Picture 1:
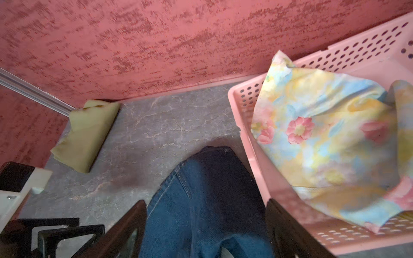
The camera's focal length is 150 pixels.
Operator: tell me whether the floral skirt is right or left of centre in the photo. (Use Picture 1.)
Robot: right
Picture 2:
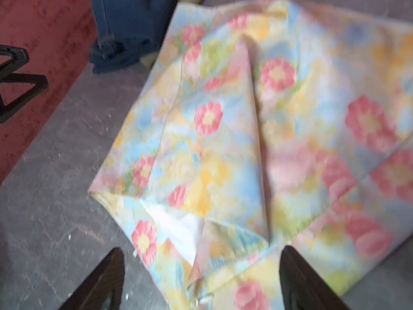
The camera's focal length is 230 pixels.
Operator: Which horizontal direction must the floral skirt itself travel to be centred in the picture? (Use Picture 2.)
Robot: left
